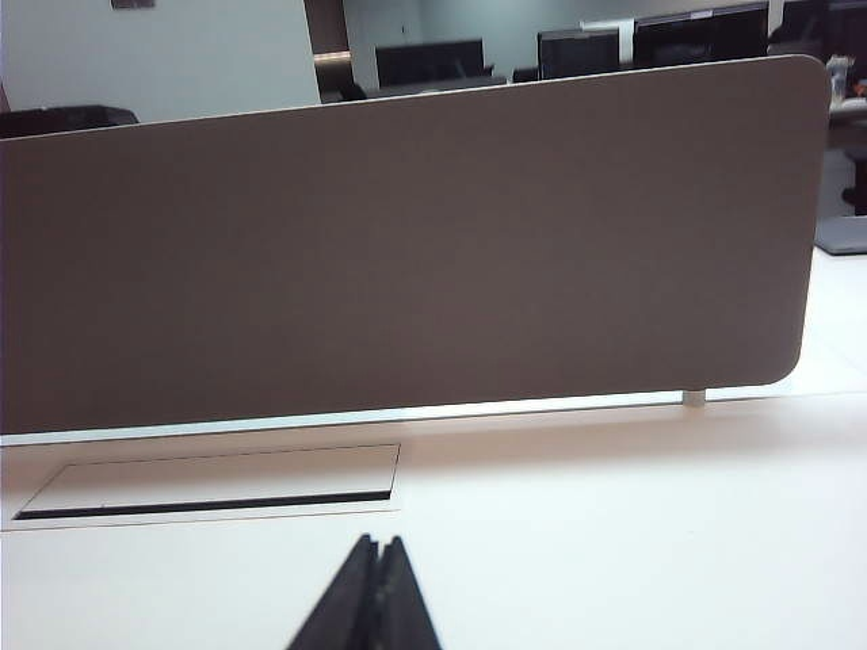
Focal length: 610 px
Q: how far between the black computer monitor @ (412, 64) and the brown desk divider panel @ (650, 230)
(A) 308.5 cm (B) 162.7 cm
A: (A) 308.5 cm
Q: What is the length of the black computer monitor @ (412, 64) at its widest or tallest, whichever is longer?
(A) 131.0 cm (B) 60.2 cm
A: (B) 60.2 cm
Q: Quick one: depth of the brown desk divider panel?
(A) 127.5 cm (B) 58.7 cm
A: (B) 58.7 cm
